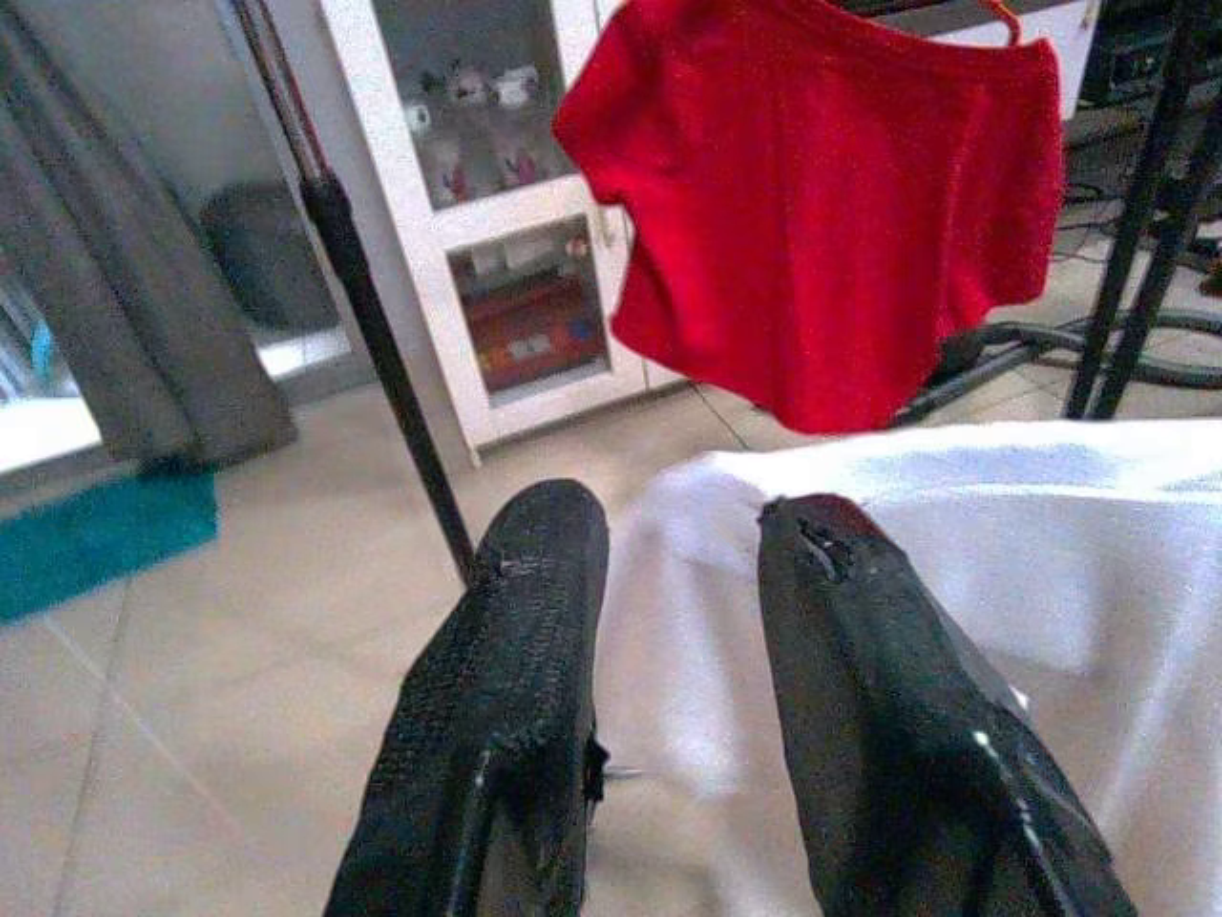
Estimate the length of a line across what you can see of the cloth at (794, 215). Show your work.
Real span ≈ 35.1 cm
Edges: (631, 215), (1054, 215)
Span in the image = 1054 - 631 = 423 px
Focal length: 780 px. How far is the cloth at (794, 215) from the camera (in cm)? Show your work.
Depth = focal length × real span / span in the image = 780 × 35.1 / 423 = 64.7 cm
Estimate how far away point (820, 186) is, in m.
0.654
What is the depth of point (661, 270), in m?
0.737
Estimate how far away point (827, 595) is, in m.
0.073
